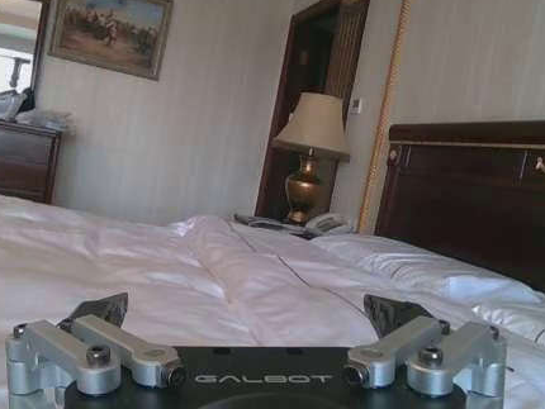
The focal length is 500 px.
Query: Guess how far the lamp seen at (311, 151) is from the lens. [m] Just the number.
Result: 2.693
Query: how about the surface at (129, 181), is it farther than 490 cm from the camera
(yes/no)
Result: No.
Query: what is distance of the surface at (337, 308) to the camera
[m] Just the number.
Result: 0.887
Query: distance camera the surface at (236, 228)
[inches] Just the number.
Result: 67.0
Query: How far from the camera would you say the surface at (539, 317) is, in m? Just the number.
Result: 1.195
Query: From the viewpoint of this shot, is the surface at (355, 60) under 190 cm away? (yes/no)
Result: No.
